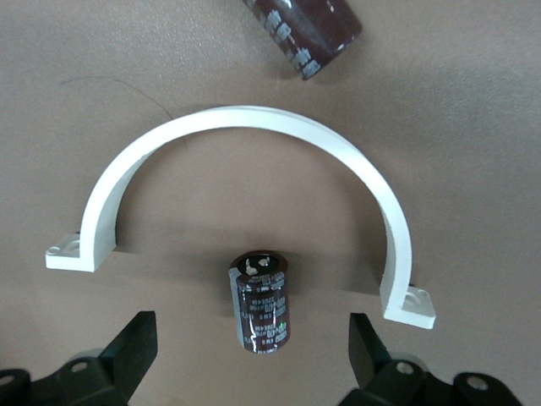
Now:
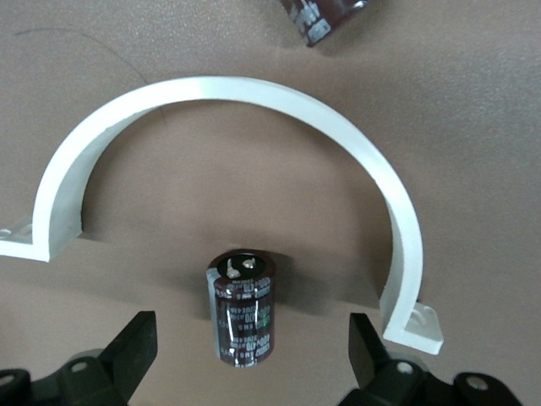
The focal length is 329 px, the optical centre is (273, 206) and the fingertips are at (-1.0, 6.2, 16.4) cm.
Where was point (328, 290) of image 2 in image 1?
[333, 281]
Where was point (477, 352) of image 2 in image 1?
[467, 325]
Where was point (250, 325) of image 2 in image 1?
[269, 315]
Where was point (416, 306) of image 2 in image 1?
[410, 289]
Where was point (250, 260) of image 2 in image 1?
[265, 259]
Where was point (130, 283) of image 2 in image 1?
[159, 287]
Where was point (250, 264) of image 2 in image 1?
[265, 262]
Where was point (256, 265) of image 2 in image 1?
[270, 263]
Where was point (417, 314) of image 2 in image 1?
[412, 296]
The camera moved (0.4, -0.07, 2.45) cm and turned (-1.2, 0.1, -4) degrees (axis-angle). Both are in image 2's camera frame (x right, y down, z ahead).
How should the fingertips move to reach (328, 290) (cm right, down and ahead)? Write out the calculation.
In image 1: (333, 281)
Lens distortion: small
Corrected for the turn = (333, 281) rotated by (1.2, -0.1, 4) degrees = (327, 278)
Disparity in y = 278 - 290 = -12 px
Pixels from centre = 278 - 206 = 72 px
Depth = (focal length * move down - pixels from centre * move ahead) / disparity = (329 * (-0.07) - 72 * 2.45) / (-12) = (-23.03 - 176.4) / (-12) = -199.43 / (-12) = 16.6 cm
Right of the camera = (x - centre x) * depth / focal length = (328 - 273) * 16.6 / 329 = 2.8 cm
Down from the camera = (y - centre y) * depth / focal length = (290 - 206) * 16.6 / 329 = 4.2 cm
From the fingertips = (right, down, depth) - fingertips = (2.8, 4.2, 16.6) - (-1.0, 6.2, 16.4) = (3.8, -2.0, 0.2) cm
If I closed now, would that point be between the fingertips? no
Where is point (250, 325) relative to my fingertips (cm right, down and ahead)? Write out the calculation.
In image 1: (269, 315)
Lens distortion: small
Corrected for the turn = (269, 315) rotated by (1.2, -0.1, 4) degrees = (261, 307)
Disparity in y = 307 - 325 = -18 px
Pixels from centre = 307 - 206 = 101 px
Depth = (focal length * move down - pixels from centre * move ahead) / disparity = (329 * (-0.07) - 101 * 2.45) / (-18) = (-23.03 - 247.45) / (-18) = -270.48 / (-18) = 15.0 cm
Right of the camera = (x - centre x) * depth / focal length = (250 - 273) * 15.0 / 329 = -1.0 cm
Down from the camera = (y - centre y) * depth / focal length = (325 - 206) * 15.0 / 329 = 5.4 cm
From the fingertips = (right, down, depth) - fingertips = (-1.0, 5.4, 15.0) - (-1.0, 6.2, 16.4) = (0.0, -0.8, -1.4) cm
If I closed now, would that point be between the fingertips? yes
